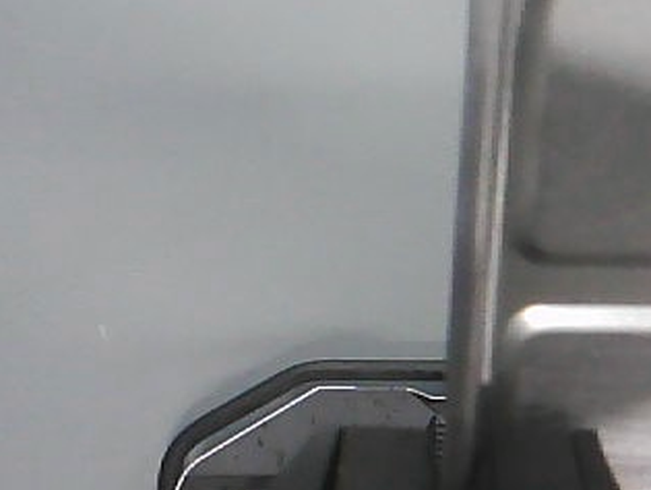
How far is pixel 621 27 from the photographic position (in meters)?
0.12

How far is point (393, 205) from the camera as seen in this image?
38.90 inches

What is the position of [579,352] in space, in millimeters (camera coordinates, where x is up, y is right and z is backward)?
(-14, 33, -130)

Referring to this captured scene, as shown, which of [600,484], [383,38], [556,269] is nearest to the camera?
[600,484]

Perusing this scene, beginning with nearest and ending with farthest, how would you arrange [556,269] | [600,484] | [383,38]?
[600,484] → [556,269] → [383,38]

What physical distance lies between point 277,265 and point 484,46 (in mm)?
876

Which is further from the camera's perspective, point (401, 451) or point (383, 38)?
point (383, 38)

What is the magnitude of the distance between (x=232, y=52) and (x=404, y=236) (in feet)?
0.77

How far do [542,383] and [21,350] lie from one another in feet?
3.01

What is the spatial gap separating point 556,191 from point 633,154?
10 mm

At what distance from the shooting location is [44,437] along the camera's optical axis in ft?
3.28

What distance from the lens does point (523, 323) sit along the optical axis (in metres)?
0.13

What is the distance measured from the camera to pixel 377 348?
100.6 centimetres

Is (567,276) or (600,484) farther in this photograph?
(567,276)

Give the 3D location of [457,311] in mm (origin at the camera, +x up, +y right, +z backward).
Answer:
(-9, 17, -132)

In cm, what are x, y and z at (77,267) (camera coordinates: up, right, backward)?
(-2.1, -22.5, -97.1)

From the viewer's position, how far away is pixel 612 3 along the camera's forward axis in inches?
4.83

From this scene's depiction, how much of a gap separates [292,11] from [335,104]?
91 millimetres

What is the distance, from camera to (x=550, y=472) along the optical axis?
105mm

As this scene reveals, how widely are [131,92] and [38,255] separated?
172 mm

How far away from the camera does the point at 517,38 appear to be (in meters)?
0.13

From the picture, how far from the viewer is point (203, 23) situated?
952 mm

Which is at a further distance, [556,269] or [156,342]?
[156,342]
